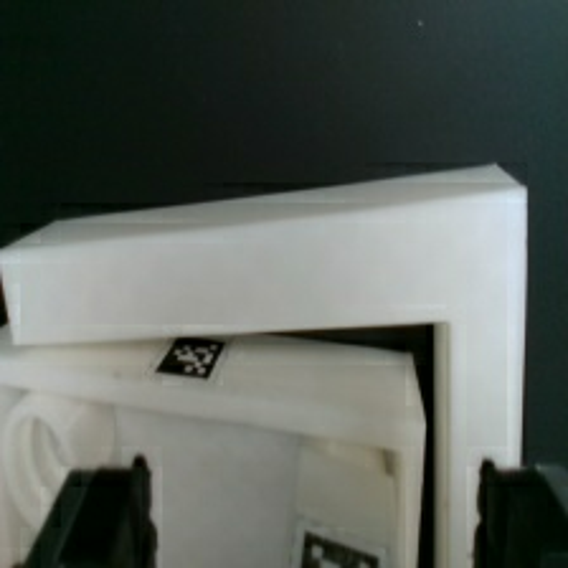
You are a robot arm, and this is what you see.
1. The tabletop at <239, 145> — depth? Round it. Reply in plain English.
Maybe 15 cm.
2. Depth reading at pixel <389, 401>? Round it. Reply in plain English.
Its depth is about 13 cm.
3. More than 7 cm between the camera and pixel <41, 57>? Return a boolean.
true
4. Which is at a greater distance from the camera, pixel <105, 379> or pixel <445, 242>? Reply in plain English.
Farther: pixel <105, 379>
